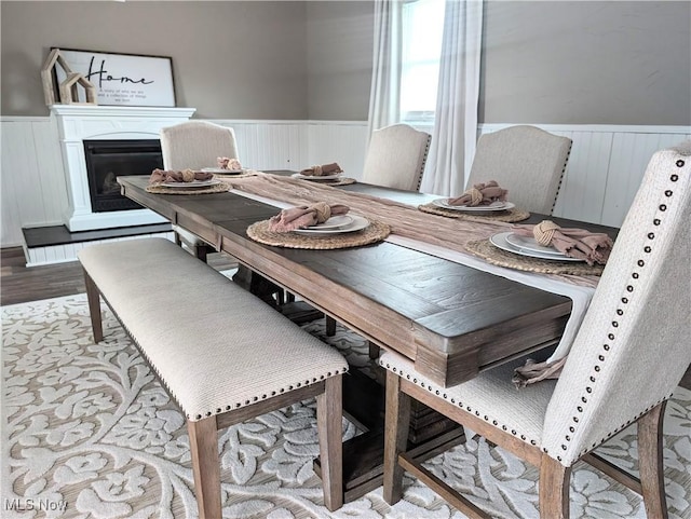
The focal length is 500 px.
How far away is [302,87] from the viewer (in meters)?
5.32

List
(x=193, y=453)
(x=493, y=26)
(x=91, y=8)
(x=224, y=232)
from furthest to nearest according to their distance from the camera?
(x=91, y=8)
(x=493, y=26)
(x=224, y=232)
(x=193, y=453)

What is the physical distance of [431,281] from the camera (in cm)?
103

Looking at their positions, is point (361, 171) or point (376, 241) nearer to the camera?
point (376, 241)

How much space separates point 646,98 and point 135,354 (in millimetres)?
2798

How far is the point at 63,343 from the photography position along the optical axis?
2402mm

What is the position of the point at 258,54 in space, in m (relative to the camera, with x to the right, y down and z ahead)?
(-0.87, -2.05, 5.01)

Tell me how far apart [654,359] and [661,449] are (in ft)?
1.43

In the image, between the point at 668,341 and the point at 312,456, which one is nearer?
the point at 668,341

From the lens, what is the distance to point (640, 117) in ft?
8.51

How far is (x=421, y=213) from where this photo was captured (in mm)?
1734

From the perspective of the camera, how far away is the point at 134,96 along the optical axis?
4.37 metres

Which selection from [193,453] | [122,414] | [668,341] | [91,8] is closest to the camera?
[668,341]

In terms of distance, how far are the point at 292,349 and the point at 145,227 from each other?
136 inches

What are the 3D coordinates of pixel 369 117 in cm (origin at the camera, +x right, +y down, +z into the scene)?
(21, -120, 424)

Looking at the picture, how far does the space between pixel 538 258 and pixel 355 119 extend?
3.82 meters

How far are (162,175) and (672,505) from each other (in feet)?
7.03

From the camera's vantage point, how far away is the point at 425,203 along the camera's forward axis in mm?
1929

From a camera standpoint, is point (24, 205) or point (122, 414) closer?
point (122, 414)

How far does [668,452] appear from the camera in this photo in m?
1.65

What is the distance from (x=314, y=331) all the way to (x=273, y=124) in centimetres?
318

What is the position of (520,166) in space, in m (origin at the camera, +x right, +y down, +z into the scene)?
(0.74, -0.39, 2.11)

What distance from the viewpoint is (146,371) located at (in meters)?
2.14
